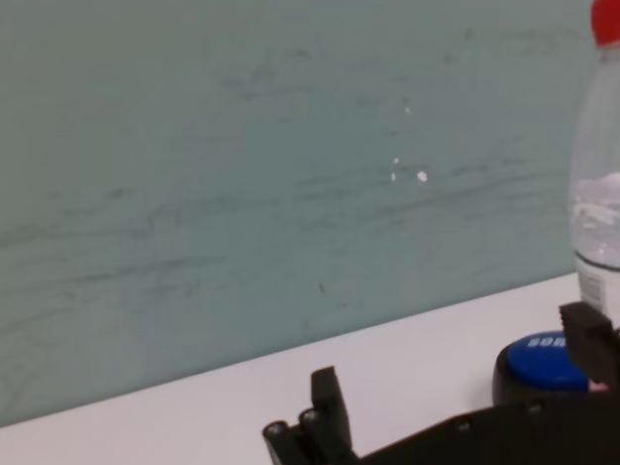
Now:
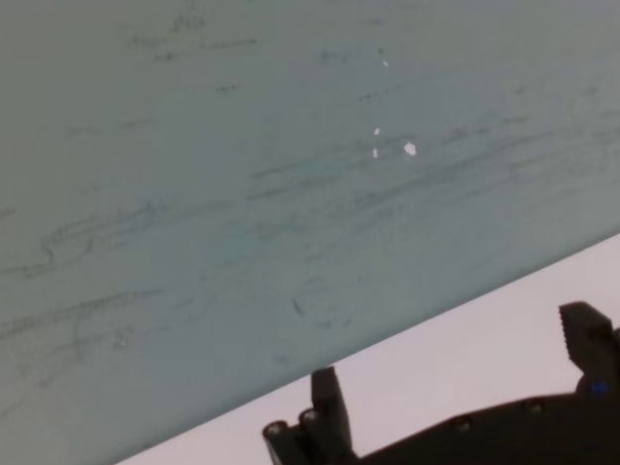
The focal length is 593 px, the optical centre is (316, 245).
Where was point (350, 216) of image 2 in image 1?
[369, 222]
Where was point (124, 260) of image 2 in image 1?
[200, 233]
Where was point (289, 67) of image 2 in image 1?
[332, 108]
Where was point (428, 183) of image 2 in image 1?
[435, 204]
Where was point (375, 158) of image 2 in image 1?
[393, 180]
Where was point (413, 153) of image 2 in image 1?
[424, 179]
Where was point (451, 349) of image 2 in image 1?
[436, 333]
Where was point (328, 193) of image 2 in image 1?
[353, 203]
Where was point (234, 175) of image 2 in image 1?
[283, 182]
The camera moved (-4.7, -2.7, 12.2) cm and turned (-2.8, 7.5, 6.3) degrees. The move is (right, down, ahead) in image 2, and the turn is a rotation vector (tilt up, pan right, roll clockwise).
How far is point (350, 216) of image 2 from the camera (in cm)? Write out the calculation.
Same point in image 1: (369, 222)
Lens distortion: small
Corrected for the turn = (369, 222) rotated by (2.8, -7.5, -6.3) degrees = (287, 192)
Parallax in x = 287 - 350 = -63 px
Pixels from centre = 287 - 316 = -29 px
Depth = (focal length * move right - pixels from centre * move ahead) / parallax = (593 * (-4.7) - (-29) * 12.2) / (-63) = (-2787.1 - (-353.8)) / (-63) = -2433.3 / (-63) = 38.6 cm
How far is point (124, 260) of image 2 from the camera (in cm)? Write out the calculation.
Same point in image 1: (200, 233)
Lens distortion: small
Corrected for the turn = (200, 233) rotated by (2.8, -7.5, -6.3) degrees = (114, 221)
Parallax in y = 221 - 260 = -39 px
Pixels from centre = 221 - 245 = -24 px
Depth = (focal length * move down - pixels from centre * move ahead) / parallax = (593 * (-2.7) - (-24) * 12.2) / (-39) = (-1601.1 - (-292.8)) / (-39) = -1308.3 / (-39) = 33.5 cm
